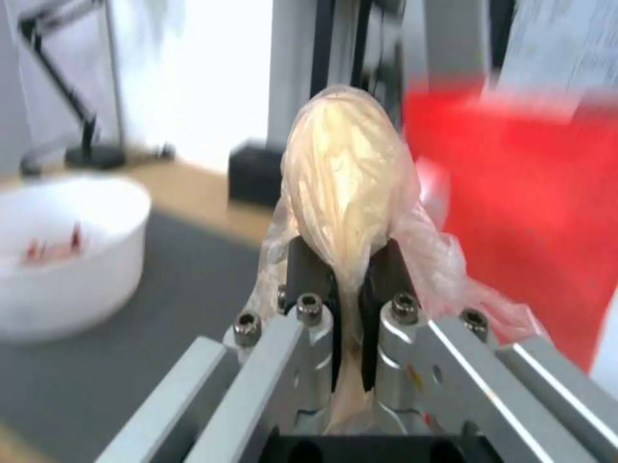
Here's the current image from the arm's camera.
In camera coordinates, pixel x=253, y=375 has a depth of 0.069m.
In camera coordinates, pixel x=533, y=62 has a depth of 2.246m.
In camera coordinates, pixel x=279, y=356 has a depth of 0.074m.
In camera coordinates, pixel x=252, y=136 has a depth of 0.886m.
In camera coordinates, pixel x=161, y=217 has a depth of 0.679m.
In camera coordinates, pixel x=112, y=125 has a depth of 1.014m.
